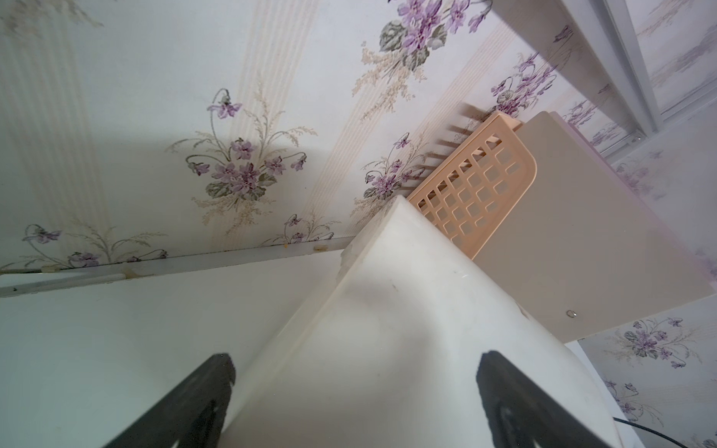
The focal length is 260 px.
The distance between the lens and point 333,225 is 16.9 inches.
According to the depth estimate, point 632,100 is 14.9 inches from the camera.
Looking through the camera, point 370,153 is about 13.0 inches away.
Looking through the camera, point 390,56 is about 9.0 inches away.
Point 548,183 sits 12.5 inches from the camera.
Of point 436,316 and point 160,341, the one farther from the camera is point 160,341.
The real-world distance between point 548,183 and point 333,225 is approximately 11.9 inches.
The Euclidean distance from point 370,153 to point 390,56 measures 4.6 inches.
